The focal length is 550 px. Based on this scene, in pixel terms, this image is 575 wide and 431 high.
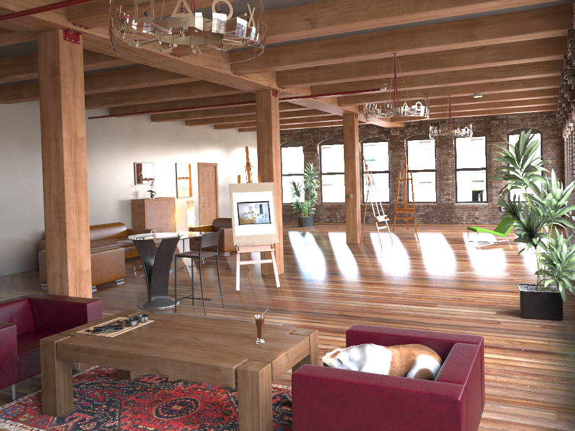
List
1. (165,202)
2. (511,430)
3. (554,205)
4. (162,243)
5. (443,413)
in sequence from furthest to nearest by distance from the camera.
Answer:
(165,202), (162,243), (554,205), (511,430), (443,413)

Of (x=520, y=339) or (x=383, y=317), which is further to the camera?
(x=383, y=317)

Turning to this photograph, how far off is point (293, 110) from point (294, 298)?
5928 millimetres

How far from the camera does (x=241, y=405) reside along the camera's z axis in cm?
321

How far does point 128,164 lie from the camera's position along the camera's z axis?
12930mm

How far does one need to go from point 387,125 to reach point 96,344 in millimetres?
13857

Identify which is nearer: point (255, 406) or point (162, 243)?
point (255, 406)

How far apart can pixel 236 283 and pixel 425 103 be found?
12.1 feet

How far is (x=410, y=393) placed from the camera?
270 cm

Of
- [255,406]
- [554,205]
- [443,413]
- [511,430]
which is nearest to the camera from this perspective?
[443,413]

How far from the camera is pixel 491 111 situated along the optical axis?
47.3 ft

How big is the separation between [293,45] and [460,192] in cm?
1114

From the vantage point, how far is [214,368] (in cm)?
328

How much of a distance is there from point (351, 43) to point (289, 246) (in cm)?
679

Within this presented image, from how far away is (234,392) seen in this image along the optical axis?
13.9ft

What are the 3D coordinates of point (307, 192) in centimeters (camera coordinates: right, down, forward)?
(65, -75, 1802)

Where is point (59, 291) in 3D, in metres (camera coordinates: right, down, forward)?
(-2.16, 0.72, 5.23)

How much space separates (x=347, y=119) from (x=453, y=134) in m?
3.25

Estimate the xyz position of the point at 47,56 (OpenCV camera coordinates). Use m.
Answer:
(-2.26, -1.50, 5.09)

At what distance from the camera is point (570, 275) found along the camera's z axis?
5.82m

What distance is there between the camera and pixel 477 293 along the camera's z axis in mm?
7549

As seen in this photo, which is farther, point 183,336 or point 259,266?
point 259,266

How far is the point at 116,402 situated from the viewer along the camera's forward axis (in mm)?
4099
